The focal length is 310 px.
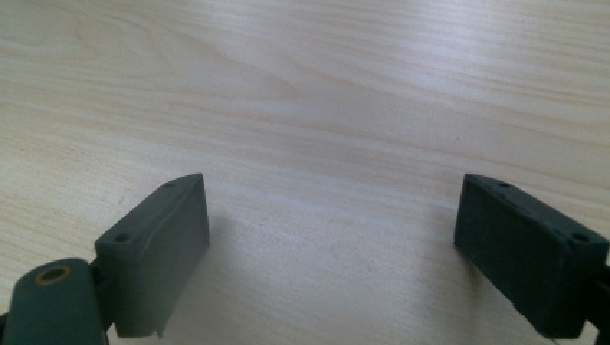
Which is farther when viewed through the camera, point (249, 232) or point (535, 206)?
point (249, 232)

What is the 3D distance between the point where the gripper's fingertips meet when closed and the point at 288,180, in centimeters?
1.6

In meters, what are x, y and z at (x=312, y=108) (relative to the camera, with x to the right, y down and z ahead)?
(0.004, -0.027, 0.132)

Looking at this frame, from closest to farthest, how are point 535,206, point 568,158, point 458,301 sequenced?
point 535,206, point 458,301, point 568,158

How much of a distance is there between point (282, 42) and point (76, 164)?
10.2 cm

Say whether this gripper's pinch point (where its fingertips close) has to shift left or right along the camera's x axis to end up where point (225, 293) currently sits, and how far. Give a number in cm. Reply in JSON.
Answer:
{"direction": "left", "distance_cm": 3.4}

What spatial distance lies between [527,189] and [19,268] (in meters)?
0.178

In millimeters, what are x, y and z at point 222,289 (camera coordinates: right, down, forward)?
(-26, 37, 98)

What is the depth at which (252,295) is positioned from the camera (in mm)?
98

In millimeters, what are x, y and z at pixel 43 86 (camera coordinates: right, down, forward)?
(-112, -37, 134)

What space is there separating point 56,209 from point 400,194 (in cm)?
12.2

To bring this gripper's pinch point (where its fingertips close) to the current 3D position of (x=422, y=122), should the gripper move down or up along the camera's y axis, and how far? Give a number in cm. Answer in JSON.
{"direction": "up", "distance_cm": 2.7}

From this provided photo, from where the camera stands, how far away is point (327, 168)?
0.119 meters

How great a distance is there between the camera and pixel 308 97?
13.5 cm

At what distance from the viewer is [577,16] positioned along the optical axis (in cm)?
16.2

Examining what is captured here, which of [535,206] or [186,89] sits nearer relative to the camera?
[535,206]

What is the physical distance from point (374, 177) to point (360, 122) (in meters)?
0.025

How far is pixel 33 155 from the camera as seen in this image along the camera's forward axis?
0.381 ft

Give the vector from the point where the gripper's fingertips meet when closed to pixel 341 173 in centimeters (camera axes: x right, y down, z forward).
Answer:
(0.5, -0.6, 0.6)

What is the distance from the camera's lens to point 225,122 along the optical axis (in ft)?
0.420

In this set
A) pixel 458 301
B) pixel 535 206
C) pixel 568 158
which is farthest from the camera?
pixel 568 158

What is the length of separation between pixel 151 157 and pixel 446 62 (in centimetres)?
13.6

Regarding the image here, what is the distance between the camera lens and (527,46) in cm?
15.2

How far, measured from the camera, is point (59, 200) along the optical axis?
0.110 metres

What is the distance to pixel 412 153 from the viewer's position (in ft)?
0.403

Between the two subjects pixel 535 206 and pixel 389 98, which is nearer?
pixel 535 206
